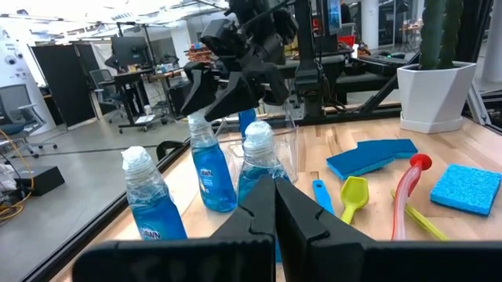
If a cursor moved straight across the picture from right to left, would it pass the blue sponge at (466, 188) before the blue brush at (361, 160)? Yes.
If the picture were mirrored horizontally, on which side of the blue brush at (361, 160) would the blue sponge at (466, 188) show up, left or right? Left.
